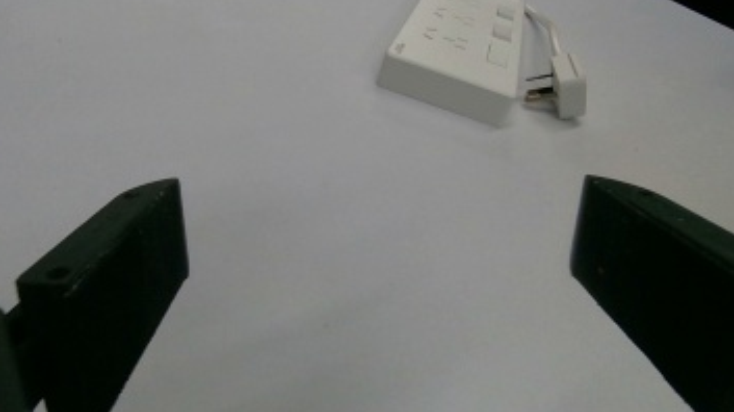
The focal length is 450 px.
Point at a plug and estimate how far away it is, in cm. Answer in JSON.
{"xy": [568, 92], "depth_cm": 29.2}
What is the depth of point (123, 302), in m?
0.074
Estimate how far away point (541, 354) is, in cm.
17.7
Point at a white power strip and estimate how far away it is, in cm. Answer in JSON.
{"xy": [452, 61], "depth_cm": 29.4}
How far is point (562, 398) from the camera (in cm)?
16.5
